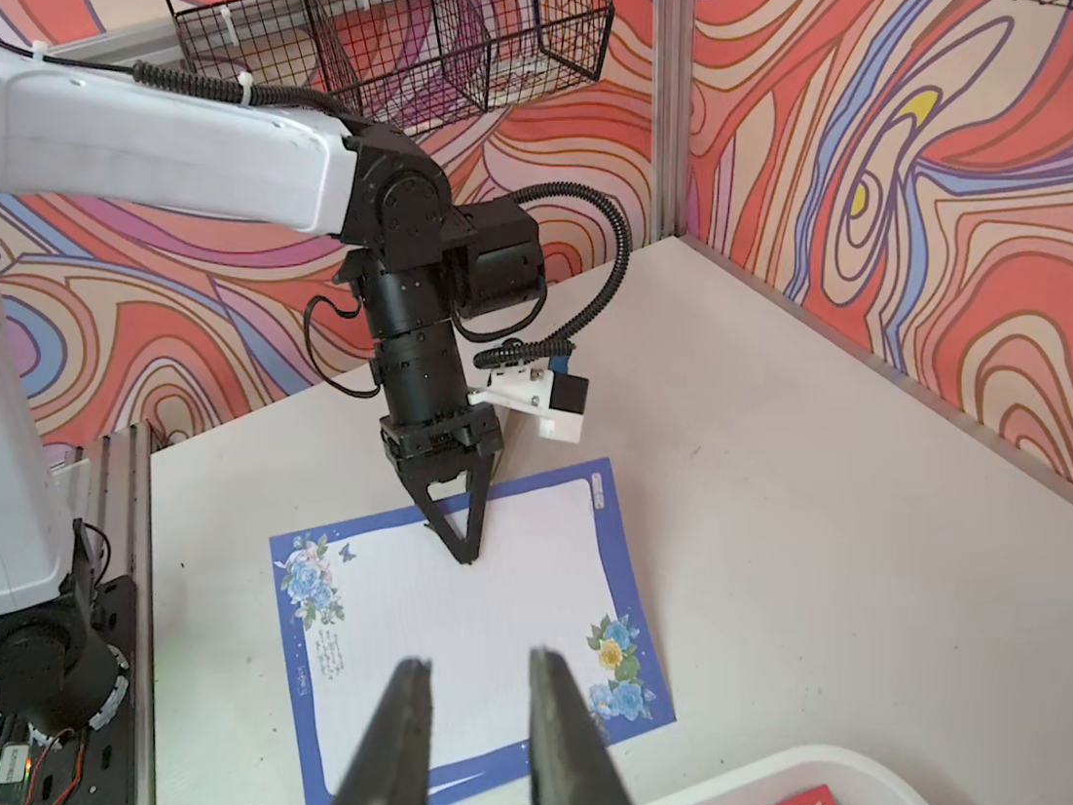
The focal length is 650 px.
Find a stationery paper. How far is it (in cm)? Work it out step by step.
Position in the image: (377, 599)
Endpoints: (289, 688), (640, 604)
Size in pixels = √((640 − 289)² + (688 − 604)²) = 361 px
True size ≈ 26.6 cm
Depth = focal length × true size / size in pixels = 650 × 26.6 / 361 = 47.9 cm
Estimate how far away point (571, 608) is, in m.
0.491
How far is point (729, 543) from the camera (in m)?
0.539
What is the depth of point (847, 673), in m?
0.451
